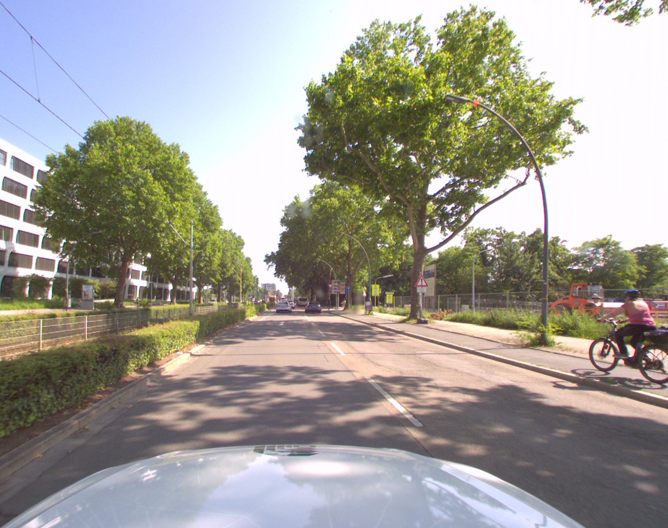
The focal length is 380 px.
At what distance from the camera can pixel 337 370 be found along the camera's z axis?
8.02 m

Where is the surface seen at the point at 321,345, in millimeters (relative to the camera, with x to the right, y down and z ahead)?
(-464, 2608, 12224)

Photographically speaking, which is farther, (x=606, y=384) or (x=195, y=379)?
(x=606, y=384)

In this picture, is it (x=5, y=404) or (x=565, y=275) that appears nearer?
(x=5, y=404)

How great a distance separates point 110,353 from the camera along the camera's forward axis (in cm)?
584

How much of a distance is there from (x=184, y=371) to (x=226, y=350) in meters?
3.17

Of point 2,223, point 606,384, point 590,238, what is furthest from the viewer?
point 590,238

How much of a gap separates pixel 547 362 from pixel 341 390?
6.23 metres

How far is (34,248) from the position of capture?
55163 mm

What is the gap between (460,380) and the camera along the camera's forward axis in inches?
296

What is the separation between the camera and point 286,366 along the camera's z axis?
323 inches

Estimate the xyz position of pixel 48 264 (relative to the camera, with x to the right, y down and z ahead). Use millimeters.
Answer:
(-48292, -118, 58706)

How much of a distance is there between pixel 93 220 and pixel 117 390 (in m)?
42.7

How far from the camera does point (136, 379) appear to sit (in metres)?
6.32

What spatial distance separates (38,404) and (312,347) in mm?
8207

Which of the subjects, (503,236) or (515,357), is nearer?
(515,357)

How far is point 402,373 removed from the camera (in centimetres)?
795

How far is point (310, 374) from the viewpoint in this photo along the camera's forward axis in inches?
293

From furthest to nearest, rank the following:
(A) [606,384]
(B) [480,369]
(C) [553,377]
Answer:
(B) [480,369], (C) [553,377], (A) [606,384]

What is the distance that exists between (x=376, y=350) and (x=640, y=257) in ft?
209

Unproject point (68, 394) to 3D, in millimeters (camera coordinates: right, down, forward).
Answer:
(-3505, 1689, 4471)

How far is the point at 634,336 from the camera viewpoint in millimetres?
8290

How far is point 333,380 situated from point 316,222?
4409 cm
